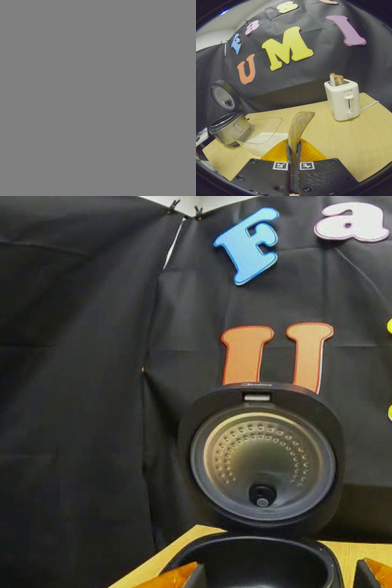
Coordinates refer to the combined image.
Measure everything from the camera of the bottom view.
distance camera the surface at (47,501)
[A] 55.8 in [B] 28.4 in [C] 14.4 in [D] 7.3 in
B
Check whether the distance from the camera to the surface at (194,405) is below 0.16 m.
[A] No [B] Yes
A
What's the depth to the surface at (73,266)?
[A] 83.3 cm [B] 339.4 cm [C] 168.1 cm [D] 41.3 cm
A
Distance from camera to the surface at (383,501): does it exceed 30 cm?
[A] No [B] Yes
B
